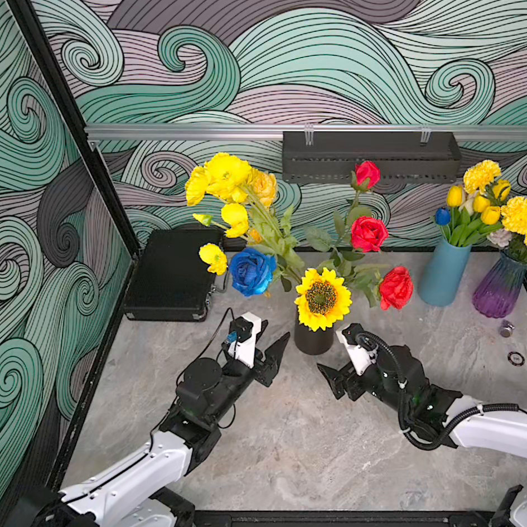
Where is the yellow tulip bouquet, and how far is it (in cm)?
(462, 221), 89.3 cm
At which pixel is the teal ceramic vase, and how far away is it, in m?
(441, 281), 1.024 m
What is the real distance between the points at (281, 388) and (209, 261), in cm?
45.2
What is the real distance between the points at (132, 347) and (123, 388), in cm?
11.0
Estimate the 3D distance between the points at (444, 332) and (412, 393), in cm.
45.2
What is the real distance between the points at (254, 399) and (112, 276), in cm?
56.4
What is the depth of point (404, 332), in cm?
105.7
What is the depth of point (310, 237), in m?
0.697
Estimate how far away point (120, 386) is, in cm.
95.1
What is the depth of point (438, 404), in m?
0.638
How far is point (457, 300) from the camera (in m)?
1.106
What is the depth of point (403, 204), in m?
1.169
